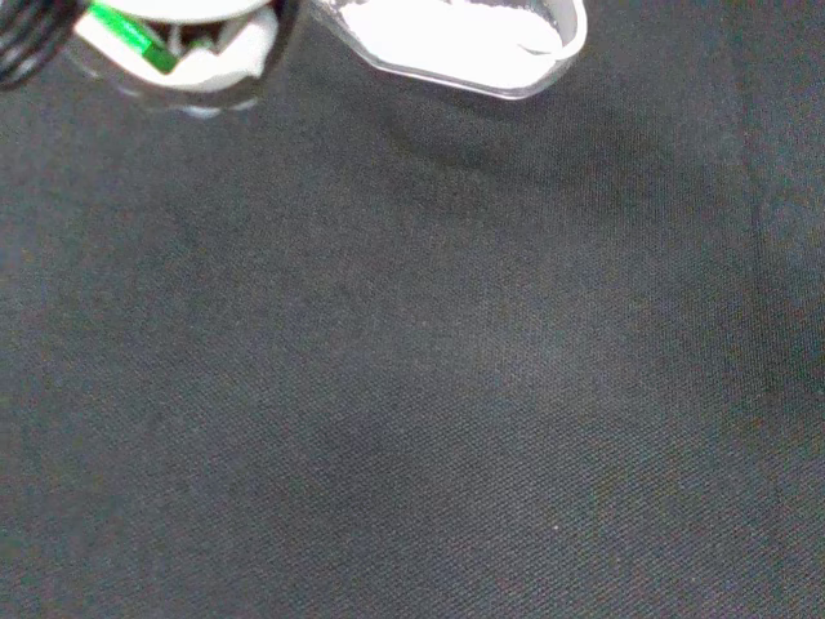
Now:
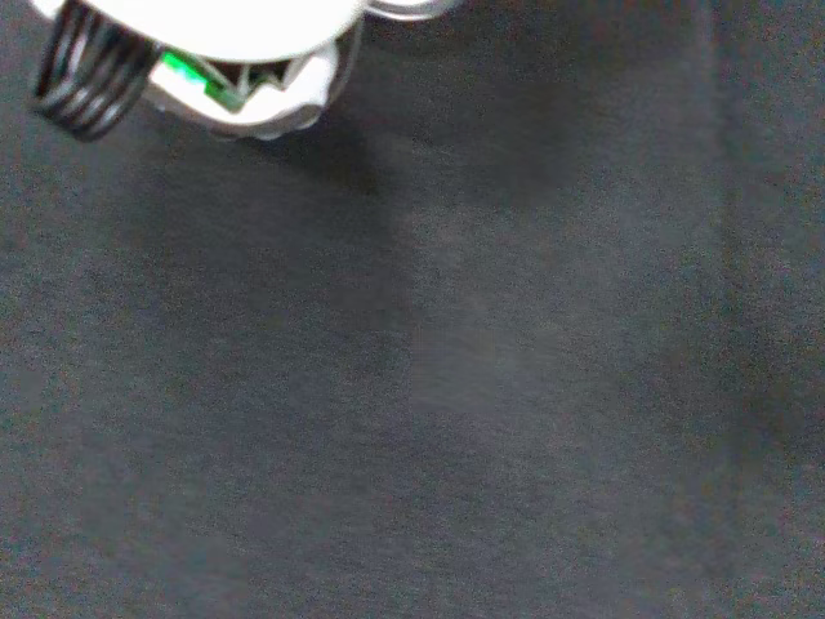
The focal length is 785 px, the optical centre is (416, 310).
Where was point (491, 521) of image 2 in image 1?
[606, 431]
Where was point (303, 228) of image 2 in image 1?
[465, 248]
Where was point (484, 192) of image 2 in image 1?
[583, 216]
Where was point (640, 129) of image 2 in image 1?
[691, 163]
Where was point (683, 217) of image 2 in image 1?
[725, 224]
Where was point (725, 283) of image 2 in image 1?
[757, 269]
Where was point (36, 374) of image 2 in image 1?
[318, 349]
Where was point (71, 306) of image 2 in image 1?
[331, 306]
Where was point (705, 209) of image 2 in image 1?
[741, 218]
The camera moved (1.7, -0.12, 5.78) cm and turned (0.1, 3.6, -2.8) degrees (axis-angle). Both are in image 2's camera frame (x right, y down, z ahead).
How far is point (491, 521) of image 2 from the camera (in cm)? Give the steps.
Same point in image 1: (606, 431)
Lens distortion: small
Without the rotation = (606, 431) rotated by (-0.1, -3.6, 2.8) degrees = (549, 439)
Shift in y = 439 - 521 = -82 px
Pixels from centre = 439 - 310 = 129 px
Depth = (focal length * move down - pixels from centre * move ahead) / shift = (785 * (-0.12) - 129 * 5.78) / (-82) = (-94.2 - 745.62) / (-82) = -839.82 / (-82) = 10.2 cm
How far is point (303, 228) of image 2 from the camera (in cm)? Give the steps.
Same point in image 1: (465, 248)
Lens distortion: small
Without the rotation = (465, 248) rotated by (-0.1, -3.6, 2.8) degrees = (419, 251)
Shift in x = 419 - 303 = 116 px
Pixels from centre = 419 - 416 = 3 px
Depth = (focal length * move right - pixels from centre * move ahead) / shift = (785 * 1.7 - 3 * 5.78) / 116 = (1334.5 - 17.34) / 116 = 1317.16 / 116 = 11.4 cm
